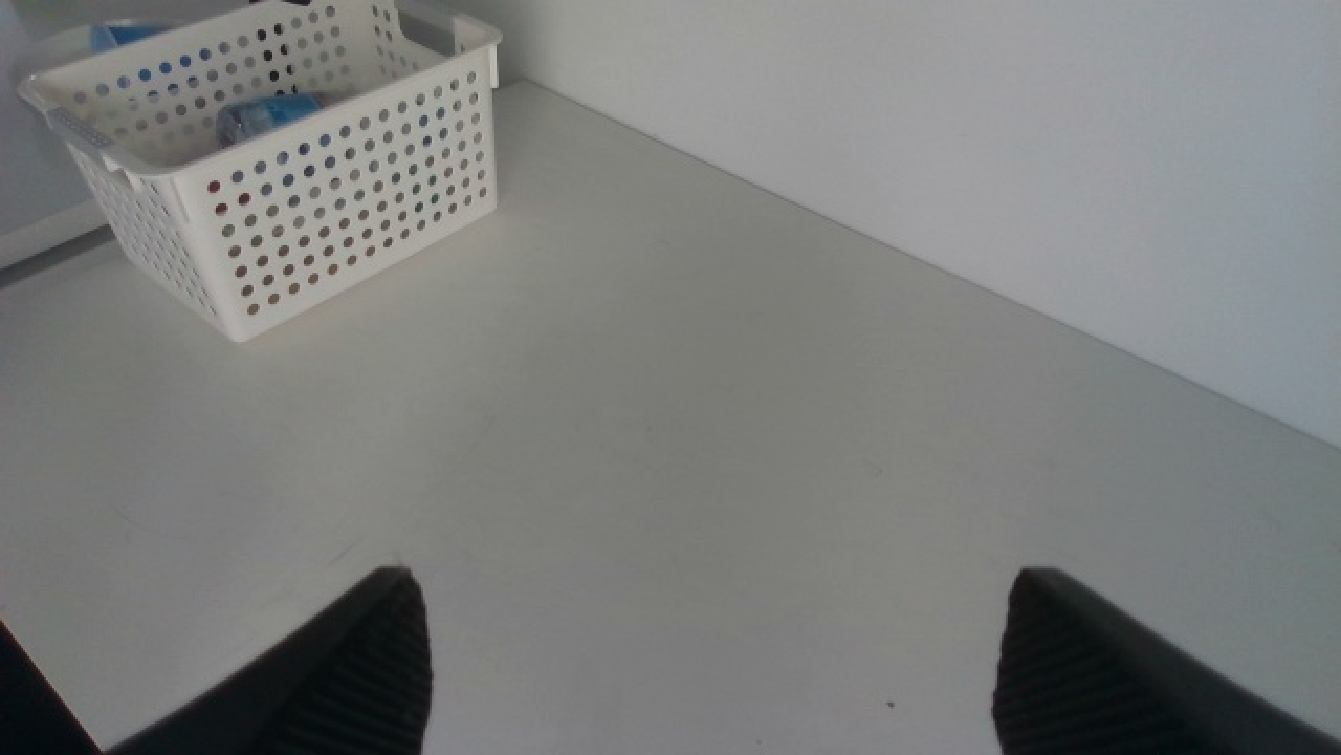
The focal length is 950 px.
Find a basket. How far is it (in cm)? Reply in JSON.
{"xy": [294, 179], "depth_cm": 60.6}
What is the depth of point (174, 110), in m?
0.705
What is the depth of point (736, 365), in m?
0.651
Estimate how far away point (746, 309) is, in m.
0.697
